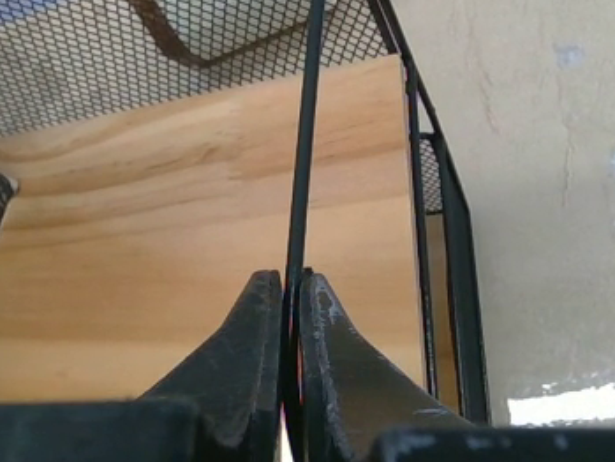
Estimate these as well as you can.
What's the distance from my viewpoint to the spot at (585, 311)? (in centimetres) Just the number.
35.3

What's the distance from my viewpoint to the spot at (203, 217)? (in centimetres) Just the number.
24.6

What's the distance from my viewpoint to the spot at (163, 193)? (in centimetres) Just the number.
25.6

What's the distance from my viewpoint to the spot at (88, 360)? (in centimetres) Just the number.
24.4

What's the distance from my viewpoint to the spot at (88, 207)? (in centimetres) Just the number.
26.6

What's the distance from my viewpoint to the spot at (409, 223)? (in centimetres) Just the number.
22.0

